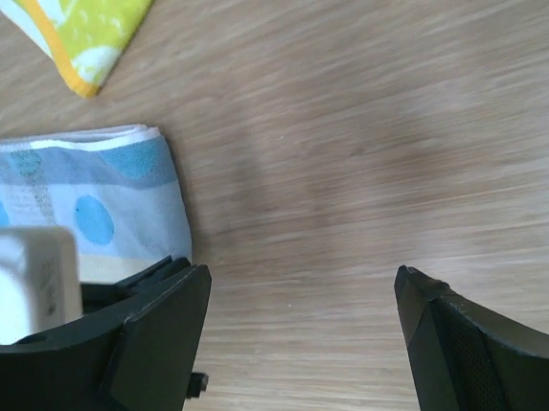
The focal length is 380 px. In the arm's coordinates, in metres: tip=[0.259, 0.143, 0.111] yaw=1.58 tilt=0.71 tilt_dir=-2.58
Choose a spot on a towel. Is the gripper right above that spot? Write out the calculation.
Towel: at (83, 34)
Going straight down, the gripper lands at: (366, 218)
Offset right in the image ≈ -0.205 m
Offset up in the image ≈ 0.116 m
Image right, in the arm's axes = (cos(yaw), sin(yaw)) = (cos(1.58), sin(1.58)) = (-0.009, 1.000)
Image up, in the arm's axes = (-sin(yaw), cos(yaw)) = (-1.000, -0.009)
Move = offset right × image right + offset up × image up = -0.205 × (-0.009, 1.000) + 0.116 × (-1.000, -0.009) = (-0.114, -0.206) m
Goal = tip + move = (0.259, 0.143) + (-0.114, -0.206) = (0.145, -0.063) m
Length of the move = √((-0.114)² + (-0.206)²) = 0.235 m
Lined up (within 0.02 m)? 0.235 ≥ 0.02, so no
